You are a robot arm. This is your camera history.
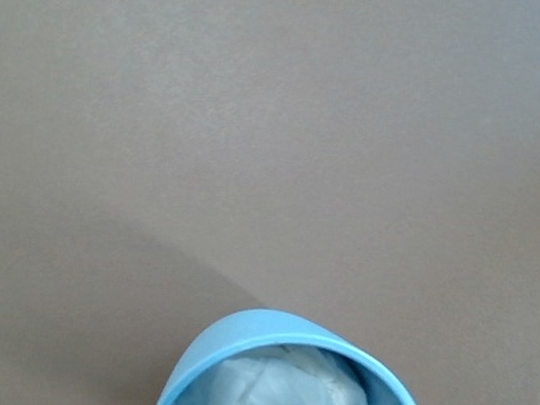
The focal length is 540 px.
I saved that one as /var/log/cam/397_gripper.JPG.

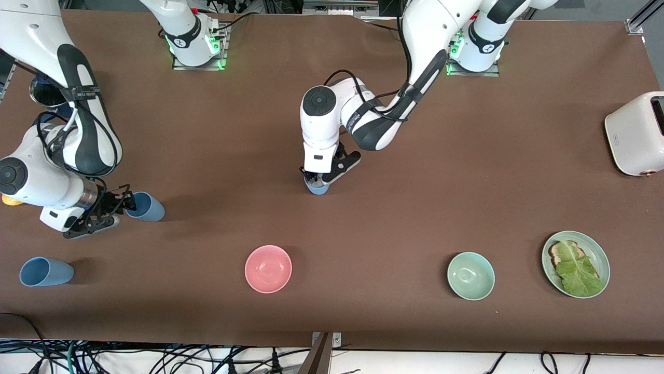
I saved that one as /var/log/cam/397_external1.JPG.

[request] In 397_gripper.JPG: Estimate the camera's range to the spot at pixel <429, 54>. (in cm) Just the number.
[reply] 24.9
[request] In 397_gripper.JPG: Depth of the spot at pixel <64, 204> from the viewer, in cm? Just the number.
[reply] 22.9
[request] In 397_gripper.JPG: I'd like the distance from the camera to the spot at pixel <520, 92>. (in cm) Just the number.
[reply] 25.4
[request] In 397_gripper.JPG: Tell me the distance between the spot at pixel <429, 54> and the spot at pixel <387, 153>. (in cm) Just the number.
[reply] 4.7
